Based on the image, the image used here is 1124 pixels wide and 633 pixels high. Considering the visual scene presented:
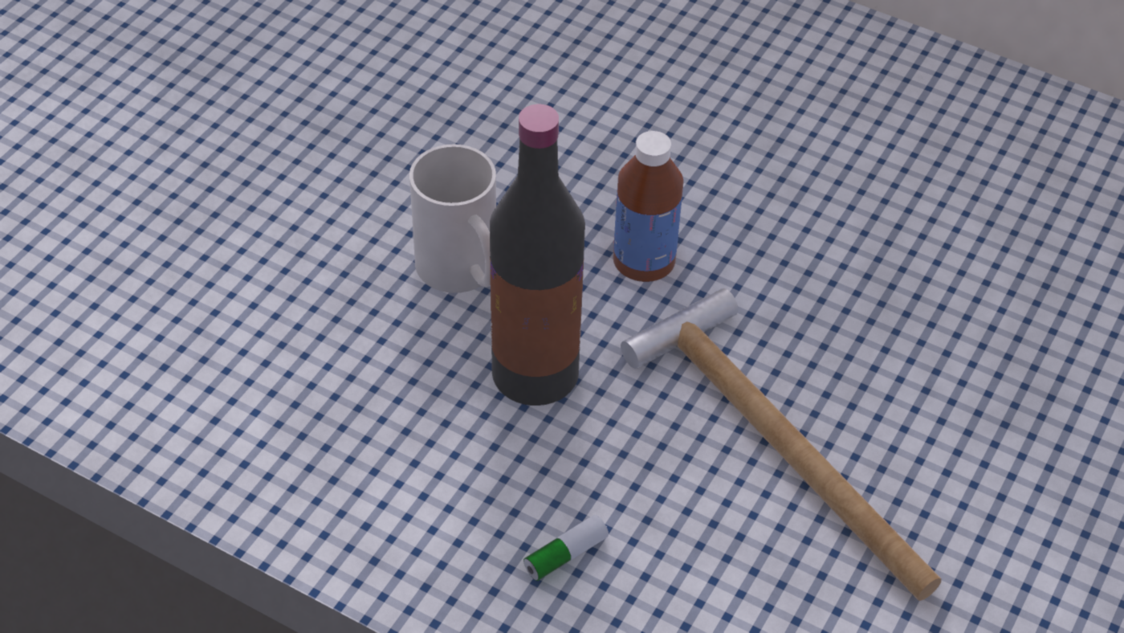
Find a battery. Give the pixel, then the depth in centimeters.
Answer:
[565, 547], 142.5 centimeters

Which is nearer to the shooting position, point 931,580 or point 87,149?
point 931,580

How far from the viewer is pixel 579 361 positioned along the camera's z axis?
1549 millimetres

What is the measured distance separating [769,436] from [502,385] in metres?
0.23

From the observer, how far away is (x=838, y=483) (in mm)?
1463

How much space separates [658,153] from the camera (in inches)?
60.45

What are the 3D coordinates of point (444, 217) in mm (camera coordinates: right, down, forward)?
(-101, -85, 1549)

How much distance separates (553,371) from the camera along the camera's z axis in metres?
1.51

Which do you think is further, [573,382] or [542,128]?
[573,382]

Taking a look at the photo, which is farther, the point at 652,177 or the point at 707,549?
the point at 652,177

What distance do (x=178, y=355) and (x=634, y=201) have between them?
420 millimetres

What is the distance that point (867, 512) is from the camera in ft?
4.74

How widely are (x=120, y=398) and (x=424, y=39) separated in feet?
1.73

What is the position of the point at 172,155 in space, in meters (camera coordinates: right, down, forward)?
(-0.375, -0.155, 1.730)

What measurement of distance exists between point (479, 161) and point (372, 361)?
0.20 meters

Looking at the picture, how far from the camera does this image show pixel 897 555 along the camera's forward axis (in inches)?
55.96

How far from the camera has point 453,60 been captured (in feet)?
5.99

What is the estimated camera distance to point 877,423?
5.040ft

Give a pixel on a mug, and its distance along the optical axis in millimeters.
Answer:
(453,226), 1557 millimeters
